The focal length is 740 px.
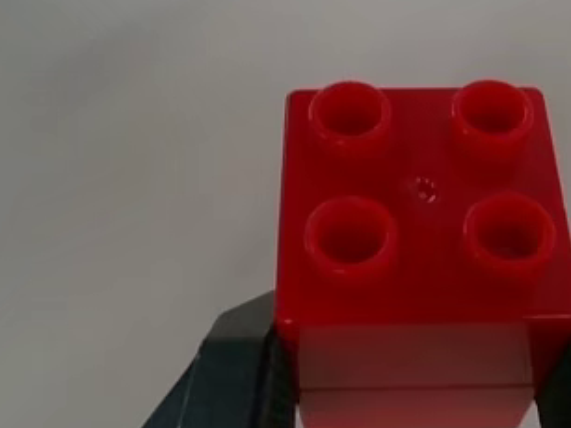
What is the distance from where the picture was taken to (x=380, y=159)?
0.283 feet

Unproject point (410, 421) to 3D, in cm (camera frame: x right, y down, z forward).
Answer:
(1.6, 2.7, 9.4)

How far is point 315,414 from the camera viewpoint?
0.09 metres

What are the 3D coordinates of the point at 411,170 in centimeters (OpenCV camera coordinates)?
(1.5, -0.5, 8.5)

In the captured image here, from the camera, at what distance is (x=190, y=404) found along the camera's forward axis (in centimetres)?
6.8

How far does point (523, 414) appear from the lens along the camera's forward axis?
0.298ft

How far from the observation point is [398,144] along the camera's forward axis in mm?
87

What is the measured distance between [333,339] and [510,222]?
0.02 metres

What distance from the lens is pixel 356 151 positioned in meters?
0.09

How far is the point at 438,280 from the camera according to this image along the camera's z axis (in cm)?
7.7

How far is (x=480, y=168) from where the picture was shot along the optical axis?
0.08 m

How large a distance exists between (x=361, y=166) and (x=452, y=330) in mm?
22

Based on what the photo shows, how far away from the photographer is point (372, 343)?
0.258 ft

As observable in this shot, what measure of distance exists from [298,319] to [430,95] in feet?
0.11

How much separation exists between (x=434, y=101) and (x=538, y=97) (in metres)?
0.01

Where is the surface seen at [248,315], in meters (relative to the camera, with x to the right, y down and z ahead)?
(-0.004, 0.011, 0.083)
